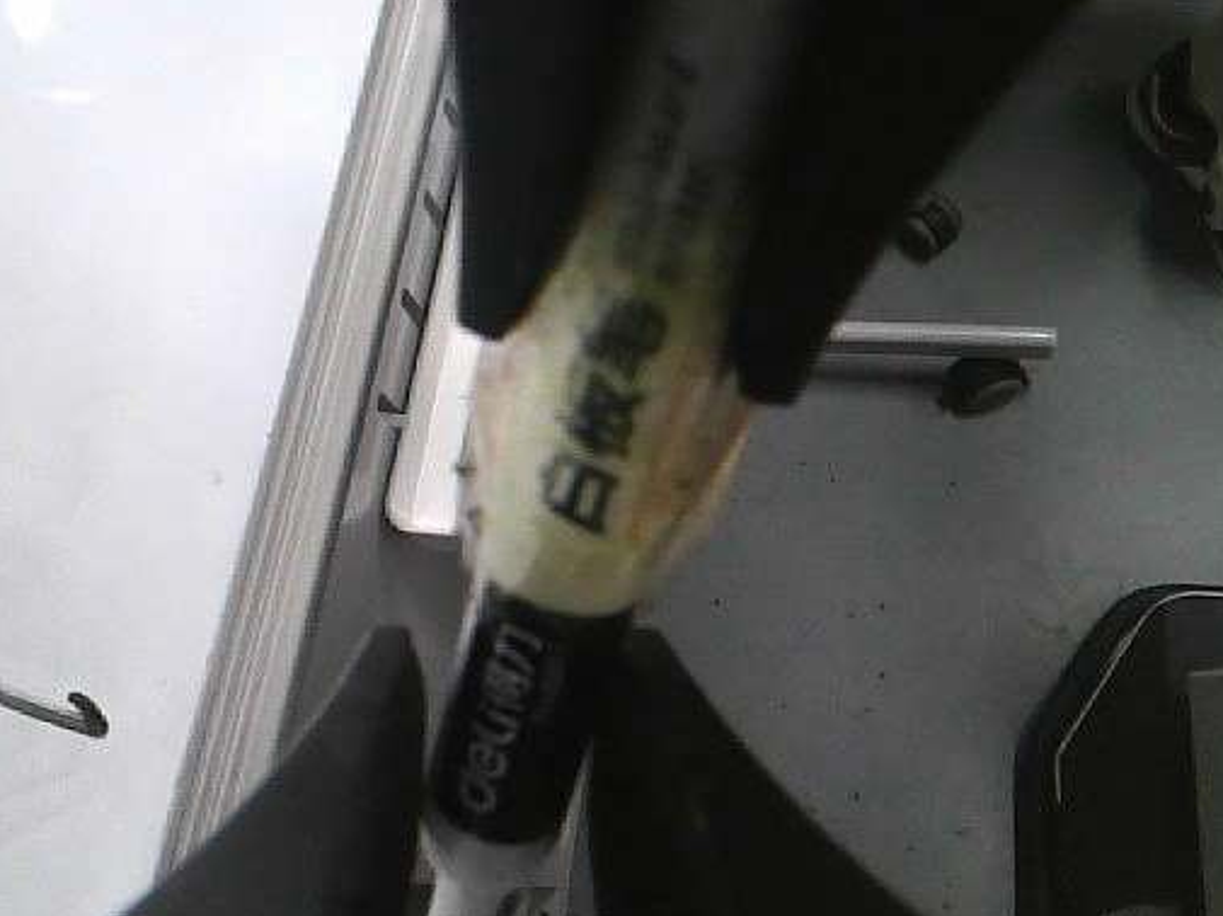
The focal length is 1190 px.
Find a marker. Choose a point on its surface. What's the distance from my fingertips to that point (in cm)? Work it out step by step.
Where the fingertips would meet: at (513, 715), depth ≈ 11.6 cm
Marker: at (609, 422), depth ≈ 9.1 cm
Ahead = object depth - fingertip depth = 9.1 - 11.6 = -2.5 cm
Right of the fingertips ≈ 0.7 cm
Down from the fingertips ≈ -2.9 cm
Total distance = sqrt(ahead^2 + right^2 + down^2) = sqrt((-2.5)^2 + 0.7^2 + (-2.9)^2) = 3.9 cm
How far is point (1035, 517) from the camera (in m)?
1.008
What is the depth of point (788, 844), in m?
0.077
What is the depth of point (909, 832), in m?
0.936
